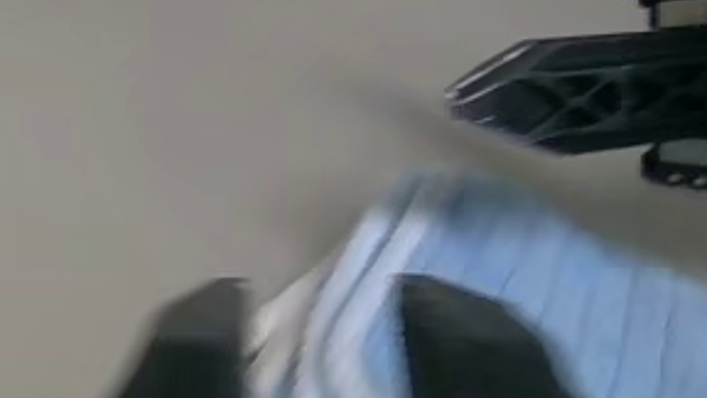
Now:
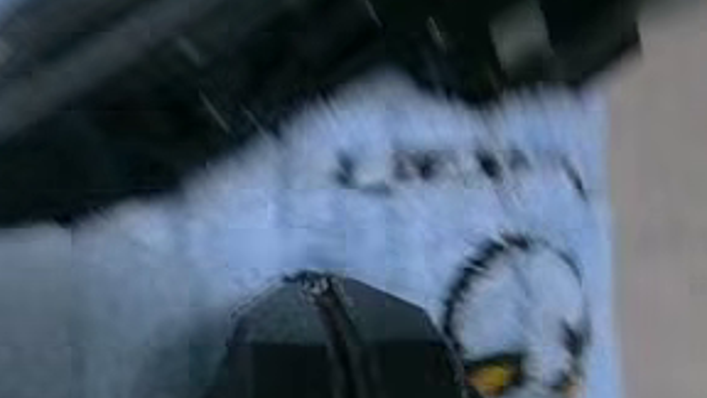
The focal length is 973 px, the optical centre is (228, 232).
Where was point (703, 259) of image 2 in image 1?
out of view
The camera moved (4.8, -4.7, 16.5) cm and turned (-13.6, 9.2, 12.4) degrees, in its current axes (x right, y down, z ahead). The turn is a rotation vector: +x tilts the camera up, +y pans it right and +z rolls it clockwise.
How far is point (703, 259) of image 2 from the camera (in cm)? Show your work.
Same point in image 1: out of view, so can't triangulate
Estimated depth ~ 14.8 cm
